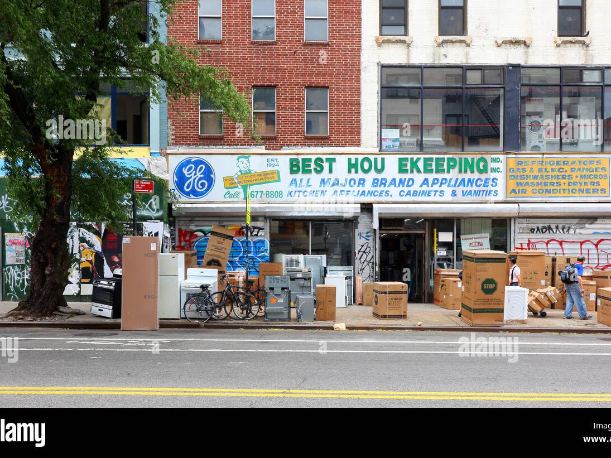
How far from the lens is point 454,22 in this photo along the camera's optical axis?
19.2 m

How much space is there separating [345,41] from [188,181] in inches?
279

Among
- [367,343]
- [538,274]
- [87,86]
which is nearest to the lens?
[367,343]

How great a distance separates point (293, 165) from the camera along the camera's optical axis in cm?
1893

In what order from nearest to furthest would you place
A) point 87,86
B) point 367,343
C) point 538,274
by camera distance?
1. point 367,343
2. point 87,86
3. point 538,274

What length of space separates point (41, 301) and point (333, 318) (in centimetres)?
738

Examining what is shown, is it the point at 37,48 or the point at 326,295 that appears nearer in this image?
the point at 37,48

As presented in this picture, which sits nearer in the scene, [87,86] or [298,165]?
[87,86]

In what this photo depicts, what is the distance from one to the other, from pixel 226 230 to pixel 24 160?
6.16m

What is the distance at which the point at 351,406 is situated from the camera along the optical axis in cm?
646

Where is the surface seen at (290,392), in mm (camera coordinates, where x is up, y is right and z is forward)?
(-2049, -187, 7115)

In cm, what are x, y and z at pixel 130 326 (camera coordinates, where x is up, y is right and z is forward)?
(-227, -405, 1330)

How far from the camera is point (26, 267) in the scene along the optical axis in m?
18.1

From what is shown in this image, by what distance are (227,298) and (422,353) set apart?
5.92 metres

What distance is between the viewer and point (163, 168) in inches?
745

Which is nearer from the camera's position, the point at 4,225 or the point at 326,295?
the point at 326,295

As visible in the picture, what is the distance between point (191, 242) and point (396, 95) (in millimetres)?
8509

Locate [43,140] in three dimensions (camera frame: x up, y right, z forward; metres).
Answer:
(2.08, -6.12, 13.46)

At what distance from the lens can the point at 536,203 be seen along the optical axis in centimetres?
1851

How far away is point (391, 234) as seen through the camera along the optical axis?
62.9ft

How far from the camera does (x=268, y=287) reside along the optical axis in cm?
1414

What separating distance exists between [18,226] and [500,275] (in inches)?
568

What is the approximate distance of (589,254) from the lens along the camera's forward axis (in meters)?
18.5
